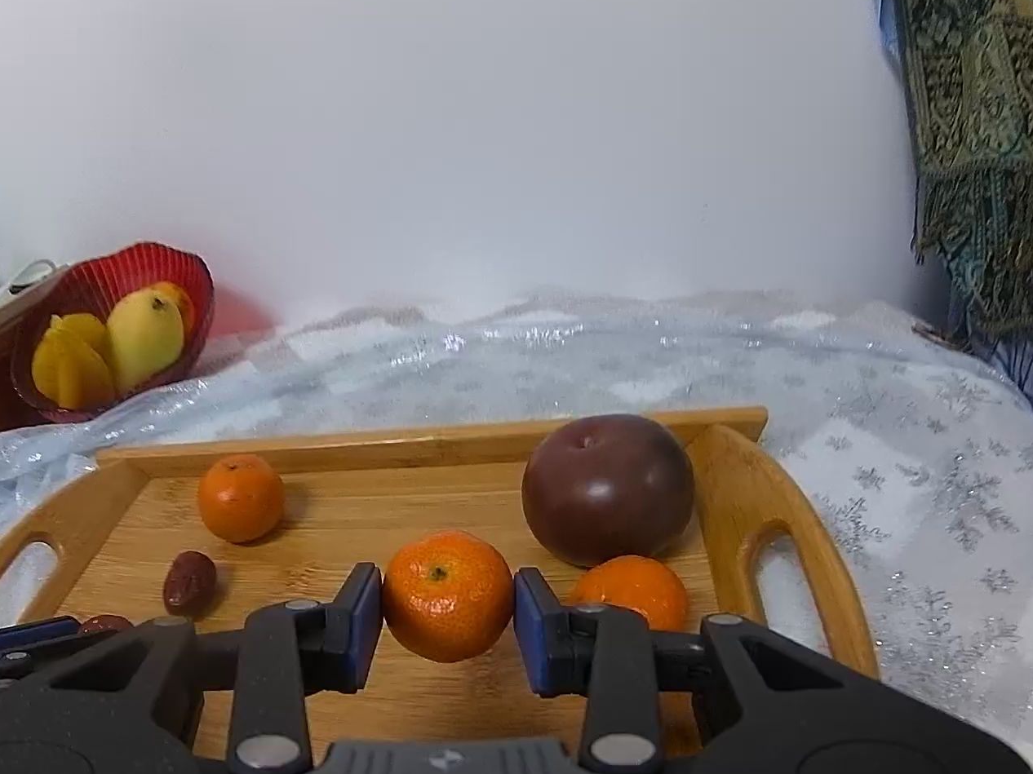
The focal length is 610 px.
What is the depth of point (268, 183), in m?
0.567
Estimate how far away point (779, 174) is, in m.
0.483
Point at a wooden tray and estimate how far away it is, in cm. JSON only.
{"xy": [362, 493], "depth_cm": 29.1}
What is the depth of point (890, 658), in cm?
16.4
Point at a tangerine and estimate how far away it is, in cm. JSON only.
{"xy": [448, 586], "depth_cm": 12.9}
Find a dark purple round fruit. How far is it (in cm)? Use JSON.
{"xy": [611, 482], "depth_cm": 20.5}
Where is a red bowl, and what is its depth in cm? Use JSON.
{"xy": [95, 284], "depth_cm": 56.4}
